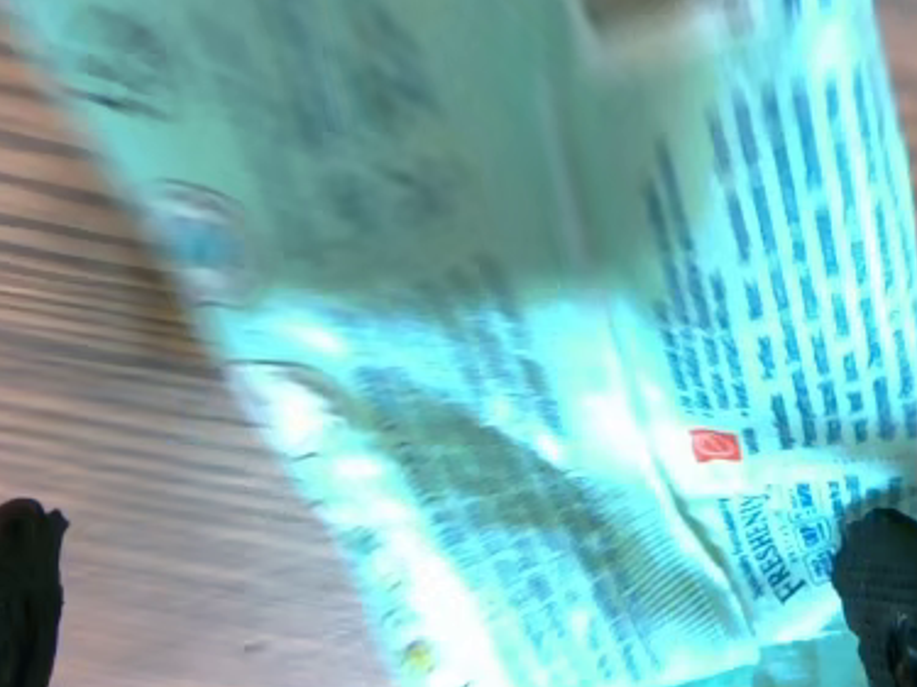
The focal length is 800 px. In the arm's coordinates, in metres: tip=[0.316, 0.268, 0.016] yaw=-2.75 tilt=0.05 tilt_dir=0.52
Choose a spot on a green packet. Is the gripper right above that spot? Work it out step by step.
Green packet: at (475, 99)
Where the gripper would land: (477, 445)
Error right in the picture: about 0.000 m
Error up in the picture: about 0.049 m
Picture right, in the arm's axes = (cos(yaw), sin(yaw)) = (cos(-2.75), sin(-2.75)) = (-0.924, -0.382)
Picture up, in the arm's axes = (-sin(yaw), cos(yaw)) = (0.382, -0.924)
Move = error right * picture right + error up * picture up = 0.000 * (-0.924, -0.382) + 0.049 * (0.382, -0.924) = (0.019, -0.045) m
Target = tip + move = (0.316, 0.268) + (0.019, -0.045) = (0.335, 0.223) m
Distance to move = sqrt(0.019^2 + (-0.045)^2) = 0.049 m
Lined up (within 0.02 m)? 0.049 >= 0.02, so no
